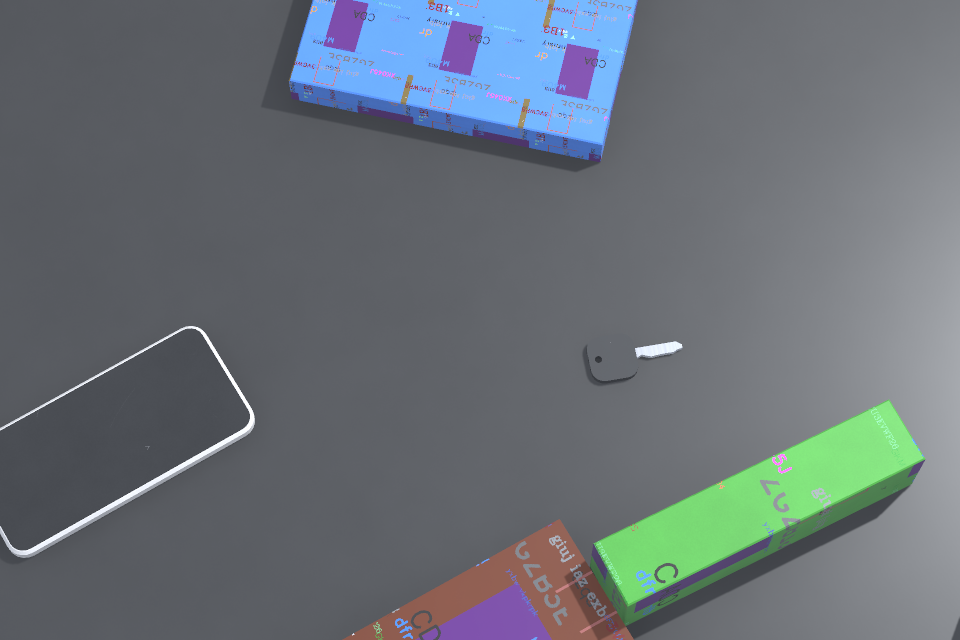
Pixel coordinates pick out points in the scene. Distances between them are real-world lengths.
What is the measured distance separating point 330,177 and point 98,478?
21.8 centimetres

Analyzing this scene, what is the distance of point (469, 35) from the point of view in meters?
1.295

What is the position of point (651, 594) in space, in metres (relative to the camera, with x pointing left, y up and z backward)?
(-0.087, -0.139, -1.150)

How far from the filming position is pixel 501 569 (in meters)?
1.178

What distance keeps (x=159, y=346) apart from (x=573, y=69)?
11.08 inches

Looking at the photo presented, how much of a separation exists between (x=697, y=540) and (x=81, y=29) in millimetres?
475

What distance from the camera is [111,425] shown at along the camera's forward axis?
48.06 inches

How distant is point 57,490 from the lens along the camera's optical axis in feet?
3.959

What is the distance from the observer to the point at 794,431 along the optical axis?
4.028 feet

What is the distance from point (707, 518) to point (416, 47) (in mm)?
326

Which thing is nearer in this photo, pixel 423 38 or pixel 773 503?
pixel 773 503

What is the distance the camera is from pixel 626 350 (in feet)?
4.074

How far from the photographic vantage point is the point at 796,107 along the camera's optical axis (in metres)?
1.303

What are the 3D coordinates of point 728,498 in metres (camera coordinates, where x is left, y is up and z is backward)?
(-0.128, -0.092, -1.168)

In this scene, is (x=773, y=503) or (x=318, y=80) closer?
(x=773, y=503)

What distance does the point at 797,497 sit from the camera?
3.834ft
